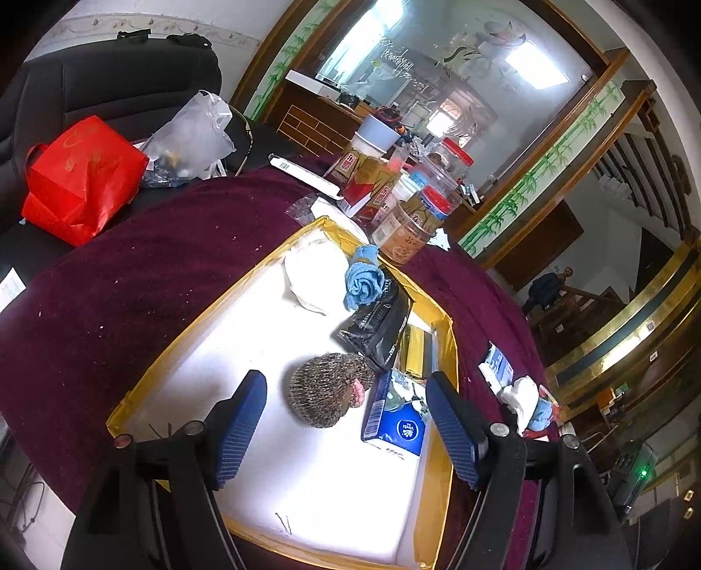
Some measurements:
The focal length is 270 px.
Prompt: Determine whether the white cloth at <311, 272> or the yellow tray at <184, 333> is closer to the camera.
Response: the yellow tray

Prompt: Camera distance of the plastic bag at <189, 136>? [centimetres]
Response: about 61.3 cm

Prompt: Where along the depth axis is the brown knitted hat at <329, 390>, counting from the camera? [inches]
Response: about 7.0 in

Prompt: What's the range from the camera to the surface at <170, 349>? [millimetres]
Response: about 132 mm

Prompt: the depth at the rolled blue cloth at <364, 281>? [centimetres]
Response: about 29.6 cm

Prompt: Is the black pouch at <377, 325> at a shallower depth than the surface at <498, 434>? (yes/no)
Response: no

